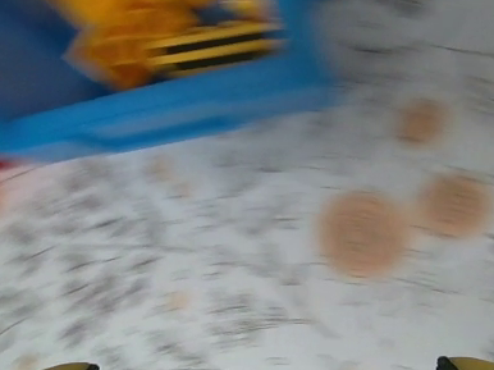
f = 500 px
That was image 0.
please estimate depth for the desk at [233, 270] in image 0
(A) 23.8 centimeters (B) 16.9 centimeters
A
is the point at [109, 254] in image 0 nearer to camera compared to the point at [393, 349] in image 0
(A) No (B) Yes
A
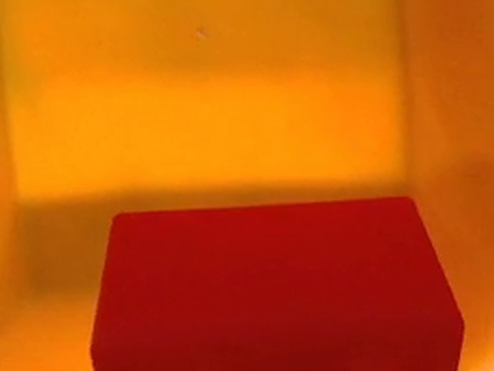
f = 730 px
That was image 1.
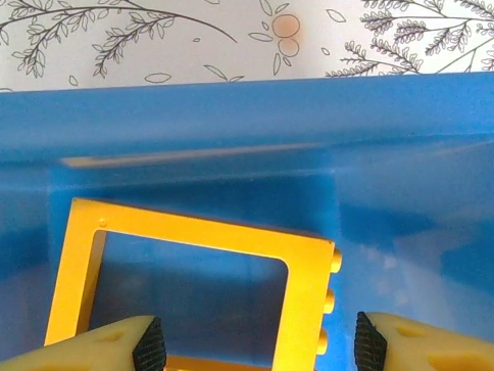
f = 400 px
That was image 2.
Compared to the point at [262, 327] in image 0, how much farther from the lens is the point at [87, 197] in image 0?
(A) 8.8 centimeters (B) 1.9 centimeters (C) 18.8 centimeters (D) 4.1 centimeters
D
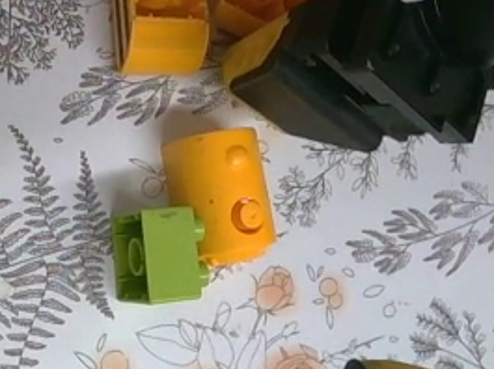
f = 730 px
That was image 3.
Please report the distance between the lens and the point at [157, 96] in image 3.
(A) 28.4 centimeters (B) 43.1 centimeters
A
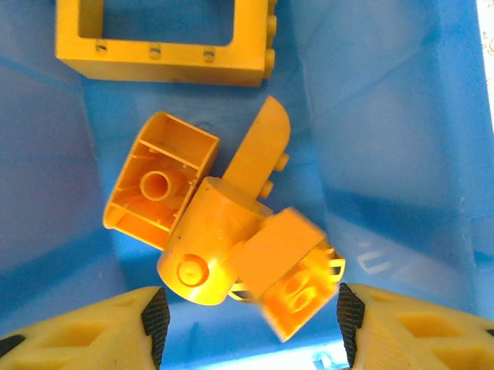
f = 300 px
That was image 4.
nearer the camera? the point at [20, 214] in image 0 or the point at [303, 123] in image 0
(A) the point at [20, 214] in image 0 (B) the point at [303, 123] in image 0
B
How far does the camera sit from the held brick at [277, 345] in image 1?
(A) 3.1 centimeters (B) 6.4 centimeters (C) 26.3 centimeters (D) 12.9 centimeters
B
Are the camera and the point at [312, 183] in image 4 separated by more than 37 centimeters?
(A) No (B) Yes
A
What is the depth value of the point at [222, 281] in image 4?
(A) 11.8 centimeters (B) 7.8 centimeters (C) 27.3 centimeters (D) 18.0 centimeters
A
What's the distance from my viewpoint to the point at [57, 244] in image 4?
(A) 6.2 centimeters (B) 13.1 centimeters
B
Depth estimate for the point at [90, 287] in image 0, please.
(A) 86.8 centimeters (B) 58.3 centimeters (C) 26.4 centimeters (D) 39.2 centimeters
C
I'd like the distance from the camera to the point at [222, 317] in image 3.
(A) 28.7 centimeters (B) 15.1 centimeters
A
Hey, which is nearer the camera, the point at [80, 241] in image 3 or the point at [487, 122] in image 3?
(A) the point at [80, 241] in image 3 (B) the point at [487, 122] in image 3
A
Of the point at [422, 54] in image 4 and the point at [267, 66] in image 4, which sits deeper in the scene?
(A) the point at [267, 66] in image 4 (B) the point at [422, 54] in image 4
A
